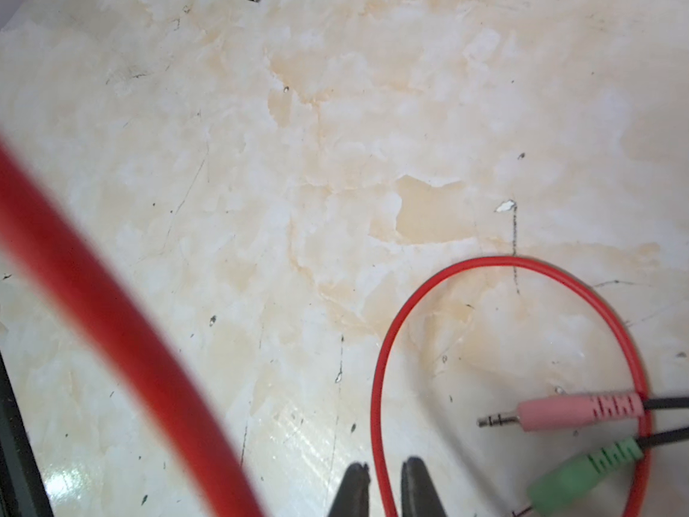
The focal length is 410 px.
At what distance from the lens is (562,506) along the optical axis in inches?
4.59

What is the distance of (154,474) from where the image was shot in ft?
0.634

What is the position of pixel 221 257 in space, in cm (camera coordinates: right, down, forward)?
(-6.2, -0.1, 21.6)

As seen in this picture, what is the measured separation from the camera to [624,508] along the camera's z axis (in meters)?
0.110

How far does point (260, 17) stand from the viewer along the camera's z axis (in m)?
0.266

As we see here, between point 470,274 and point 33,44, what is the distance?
48.9 centimetres

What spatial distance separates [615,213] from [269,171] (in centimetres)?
16.2

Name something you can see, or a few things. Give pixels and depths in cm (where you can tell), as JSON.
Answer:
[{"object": "pink plug", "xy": [578, 413], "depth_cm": 12.0}, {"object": "loose red cable", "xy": [509, 264]}]

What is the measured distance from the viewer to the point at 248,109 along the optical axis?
0.242 meters

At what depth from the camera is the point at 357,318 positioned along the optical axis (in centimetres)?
16.9

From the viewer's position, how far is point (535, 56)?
6.54 inches

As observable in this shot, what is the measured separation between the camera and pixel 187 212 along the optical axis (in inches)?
9.42

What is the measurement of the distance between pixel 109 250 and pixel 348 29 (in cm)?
18.8

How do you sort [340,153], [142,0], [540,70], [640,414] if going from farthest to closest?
1. [142,0]
2. [340,153]
3. [540,70]
4. [640,414]

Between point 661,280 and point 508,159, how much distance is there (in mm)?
68

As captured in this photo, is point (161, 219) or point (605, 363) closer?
point (605, 363)

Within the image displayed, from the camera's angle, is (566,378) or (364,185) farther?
(364,185)

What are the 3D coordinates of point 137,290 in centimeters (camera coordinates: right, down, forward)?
(-11.4, 1.6, 23.8)
